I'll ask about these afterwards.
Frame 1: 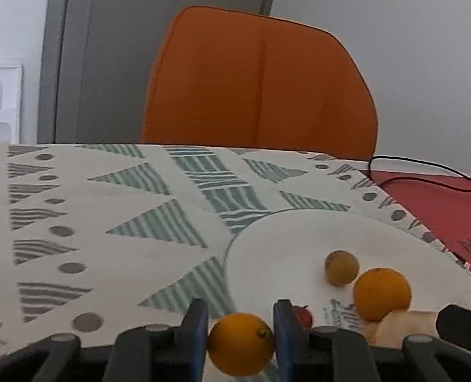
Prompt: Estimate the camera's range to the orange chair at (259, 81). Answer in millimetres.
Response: 804

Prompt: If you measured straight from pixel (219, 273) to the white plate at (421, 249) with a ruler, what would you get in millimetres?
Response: 171

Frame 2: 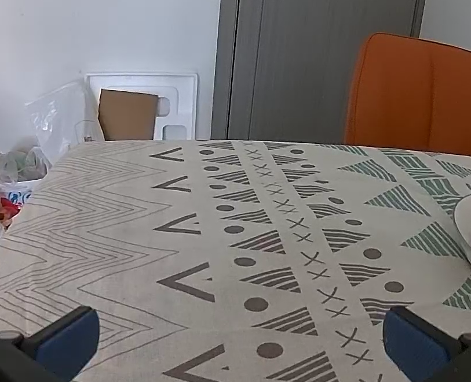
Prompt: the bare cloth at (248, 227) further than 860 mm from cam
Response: no

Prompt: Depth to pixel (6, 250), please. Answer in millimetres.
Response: 351

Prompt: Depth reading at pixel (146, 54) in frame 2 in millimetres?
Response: 1662

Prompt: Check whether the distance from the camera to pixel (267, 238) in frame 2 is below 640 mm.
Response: yes

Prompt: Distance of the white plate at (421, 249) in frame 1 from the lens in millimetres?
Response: 337

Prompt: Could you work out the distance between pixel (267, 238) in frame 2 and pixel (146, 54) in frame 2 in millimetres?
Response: 1456

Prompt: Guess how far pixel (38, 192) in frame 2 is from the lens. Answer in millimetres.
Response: 447

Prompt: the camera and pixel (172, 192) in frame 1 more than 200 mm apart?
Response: yes

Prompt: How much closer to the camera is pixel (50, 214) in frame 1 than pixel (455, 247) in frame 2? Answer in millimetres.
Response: 84

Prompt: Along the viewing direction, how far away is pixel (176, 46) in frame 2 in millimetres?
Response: 1667

